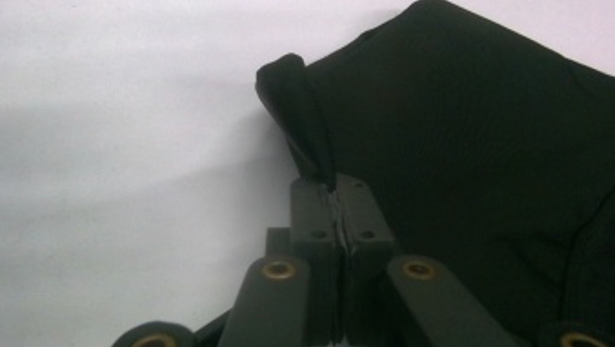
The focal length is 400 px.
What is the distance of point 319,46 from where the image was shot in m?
0.164

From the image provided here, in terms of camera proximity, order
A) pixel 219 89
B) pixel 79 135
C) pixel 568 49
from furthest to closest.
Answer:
1. pixel 568 49
2. pixel 219 89
3. pixel 79 135

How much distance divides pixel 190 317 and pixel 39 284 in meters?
0.040

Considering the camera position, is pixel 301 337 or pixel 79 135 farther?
pixel 79 135

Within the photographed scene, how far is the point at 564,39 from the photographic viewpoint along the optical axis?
0.219m

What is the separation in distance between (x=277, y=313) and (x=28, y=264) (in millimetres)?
79

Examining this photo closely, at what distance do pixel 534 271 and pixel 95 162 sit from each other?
0.476 ft

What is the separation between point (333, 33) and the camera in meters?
0.170

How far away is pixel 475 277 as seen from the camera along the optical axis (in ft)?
0.408

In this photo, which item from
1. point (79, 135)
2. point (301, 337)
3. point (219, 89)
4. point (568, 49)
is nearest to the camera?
point (301, 337)

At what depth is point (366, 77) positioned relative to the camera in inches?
6.14

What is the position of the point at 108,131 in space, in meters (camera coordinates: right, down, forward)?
(-0.063, -0.013, 0.121)

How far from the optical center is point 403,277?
0.226ft

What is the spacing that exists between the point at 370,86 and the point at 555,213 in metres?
0.087

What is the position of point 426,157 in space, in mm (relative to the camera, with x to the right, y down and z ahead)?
(43, -6, 146)

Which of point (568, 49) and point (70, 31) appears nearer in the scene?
point (70, 31)

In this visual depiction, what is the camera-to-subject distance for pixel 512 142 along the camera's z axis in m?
0.169

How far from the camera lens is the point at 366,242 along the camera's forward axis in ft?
0.250

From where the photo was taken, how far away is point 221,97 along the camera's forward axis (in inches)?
5.48

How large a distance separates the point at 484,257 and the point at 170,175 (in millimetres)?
104

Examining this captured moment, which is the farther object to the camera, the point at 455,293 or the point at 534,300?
the point at 534,300

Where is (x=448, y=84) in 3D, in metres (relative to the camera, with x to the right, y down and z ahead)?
(0.060, -0.038, 0.171)

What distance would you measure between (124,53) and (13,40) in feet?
0.113
